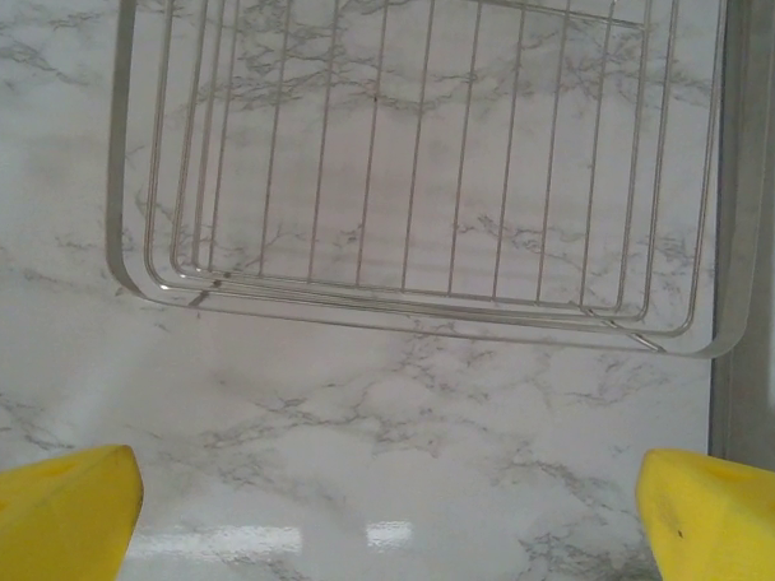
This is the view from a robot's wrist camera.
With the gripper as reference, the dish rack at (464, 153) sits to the right.
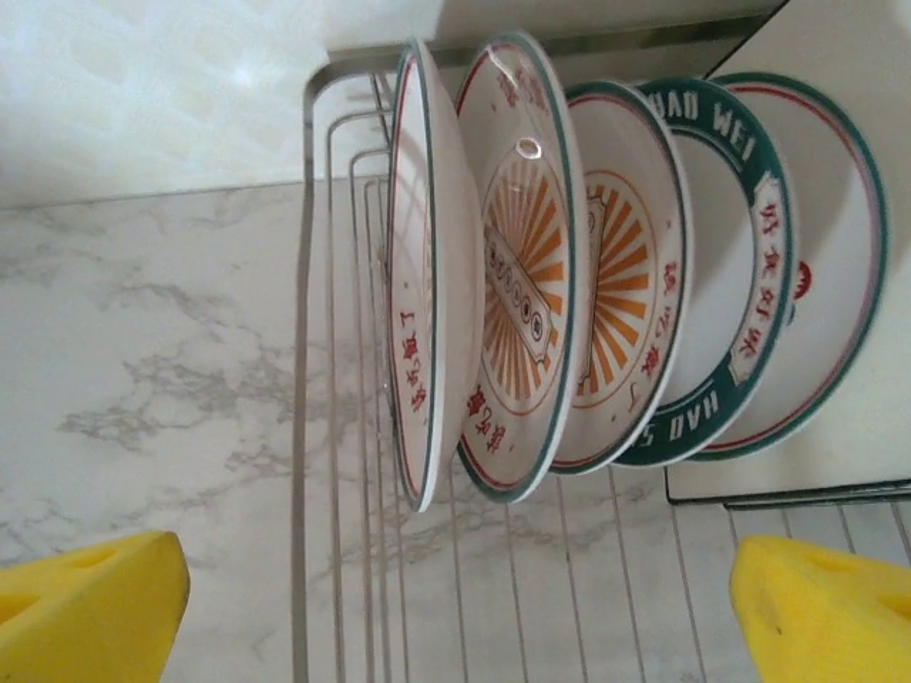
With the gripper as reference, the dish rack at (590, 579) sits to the right.
